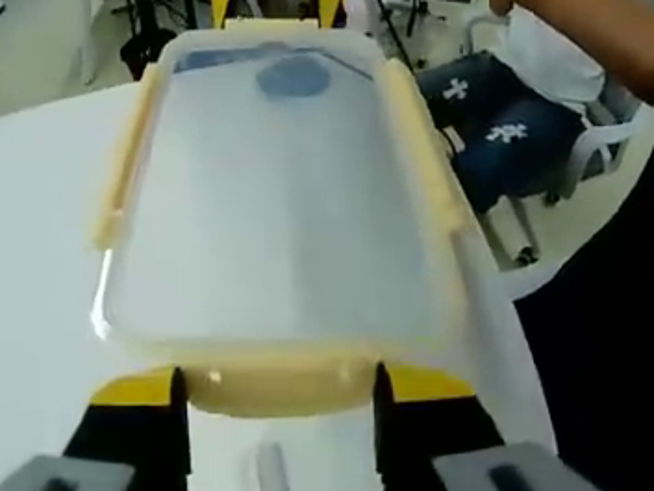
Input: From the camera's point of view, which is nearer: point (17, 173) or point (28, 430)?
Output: Point (28, 430)
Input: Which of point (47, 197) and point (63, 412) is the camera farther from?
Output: Point (47, 197)
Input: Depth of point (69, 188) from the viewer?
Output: 410 millimeters
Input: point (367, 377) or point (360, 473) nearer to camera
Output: Point (367, 377)
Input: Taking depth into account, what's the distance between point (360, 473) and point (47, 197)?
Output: 468 millimeters
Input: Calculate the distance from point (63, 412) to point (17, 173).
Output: 353 millimeters
